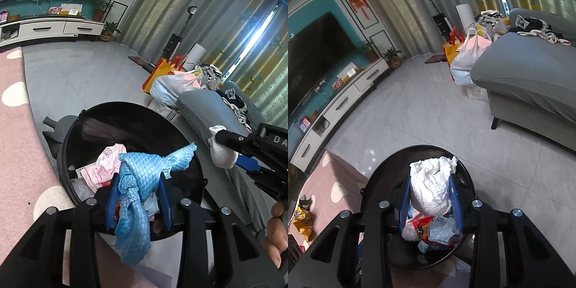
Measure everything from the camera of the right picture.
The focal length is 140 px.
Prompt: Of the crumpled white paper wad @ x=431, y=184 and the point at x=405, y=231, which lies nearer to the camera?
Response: crumpled white paper wad @ x=431, y=184

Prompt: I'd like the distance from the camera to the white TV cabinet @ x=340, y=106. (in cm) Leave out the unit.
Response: 149.2

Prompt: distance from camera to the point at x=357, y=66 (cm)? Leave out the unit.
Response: 165.2

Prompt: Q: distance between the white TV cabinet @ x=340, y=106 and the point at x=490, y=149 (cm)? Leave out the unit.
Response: 182.3

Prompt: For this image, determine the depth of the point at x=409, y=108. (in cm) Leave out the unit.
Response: 112.8

